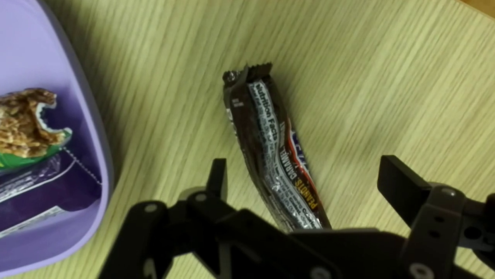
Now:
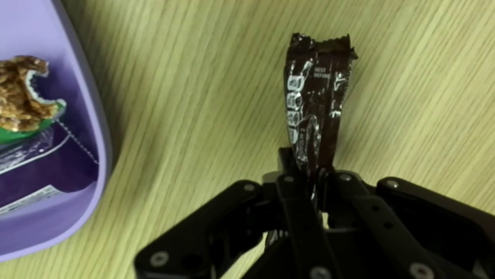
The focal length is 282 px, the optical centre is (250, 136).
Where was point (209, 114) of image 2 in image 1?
[204, 138]
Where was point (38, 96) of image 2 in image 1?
[47, 126]
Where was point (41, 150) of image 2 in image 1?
[49, 175]
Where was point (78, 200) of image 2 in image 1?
[82, 217]
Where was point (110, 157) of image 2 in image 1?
[111, 177]
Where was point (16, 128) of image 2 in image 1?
[26, 155]
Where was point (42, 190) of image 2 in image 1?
[49, 211]
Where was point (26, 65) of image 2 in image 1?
[36, 97]
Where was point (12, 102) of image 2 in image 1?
[23, 132]
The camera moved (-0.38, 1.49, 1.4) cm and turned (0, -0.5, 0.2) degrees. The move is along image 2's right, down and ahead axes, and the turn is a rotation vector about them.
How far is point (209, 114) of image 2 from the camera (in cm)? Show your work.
Match in image 1: (204, 138)
Lens distortion: small
Without the rotation = (204, 138) rotated by (0, 0.5, -0.2) degrees = (207, 138)
Disparity in y = 138 − 114 = 24 px
Pixels from centre = 138 − 136 = 2 px
Depth = (focal length × move down − pixels from centre × move ahead) / disparity = (282 × 1.49 − 2 × 1.4) / 24 = (420.18 − 2.8) / 24 = 417.38 / 24 = 17.4 cm
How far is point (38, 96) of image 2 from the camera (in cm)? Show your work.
Match in image 1: (47, 126)
Lens distortion: small
Without the rotation = (47, 126) rotated by (0, 0.5, -0.2) degrees = (51, 127)
Disparity in y = 127 − 96 = 31 px
Pixels from centre = 127 − 136 = -9 px
Depth = (focal length × move down − pixels from centre × move ahead) / disparity = (282 × 1.49 − (-9) × 1.4) / 31 = (420.18 − (-12.6)) / 31 = 432.78 / 31 = 14.0 cm
